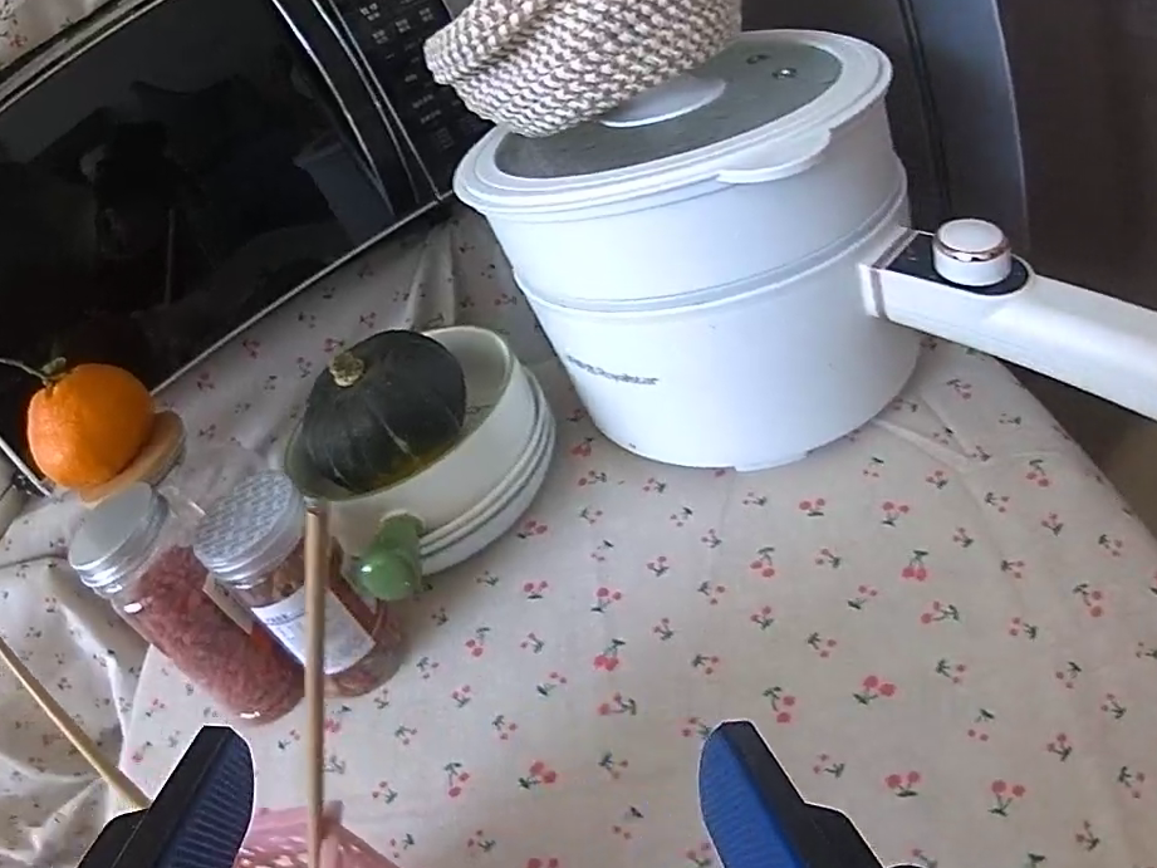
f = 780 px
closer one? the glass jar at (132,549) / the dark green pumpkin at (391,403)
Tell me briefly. The glass jar.
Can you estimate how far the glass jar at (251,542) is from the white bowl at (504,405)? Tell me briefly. 150 mm
